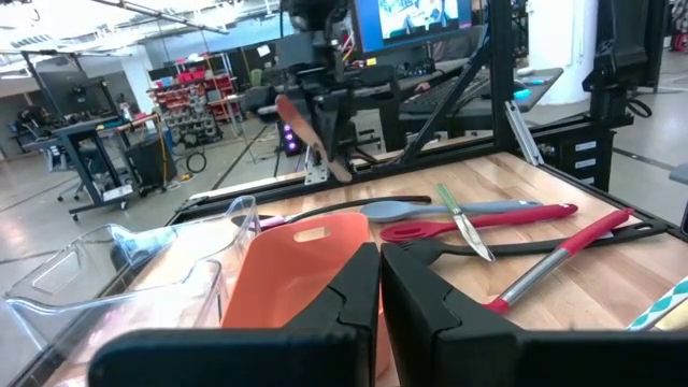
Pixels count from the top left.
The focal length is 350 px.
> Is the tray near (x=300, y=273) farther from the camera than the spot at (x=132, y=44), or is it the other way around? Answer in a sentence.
The spot at (x=132, y=44) is the farther one.
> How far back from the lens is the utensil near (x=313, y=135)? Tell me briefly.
41.5 cm or so.
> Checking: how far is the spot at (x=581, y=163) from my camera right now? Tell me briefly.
Roughly 82.0 cm.
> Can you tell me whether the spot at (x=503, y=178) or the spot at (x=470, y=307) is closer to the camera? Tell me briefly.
Should be the spot at (x=470, y=307).
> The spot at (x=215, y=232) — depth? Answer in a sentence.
The camera is 51.2 cm from the spot at (x=215, y=232).
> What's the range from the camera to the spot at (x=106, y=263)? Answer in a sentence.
The spot at (x=106, y=263) sits about 49.5 cm away.
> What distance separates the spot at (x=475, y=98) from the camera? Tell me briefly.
Estimated at 82.6 cm.
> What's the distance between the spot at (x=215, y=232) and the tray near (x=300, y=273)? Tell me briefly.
Close to 16.8 cm.
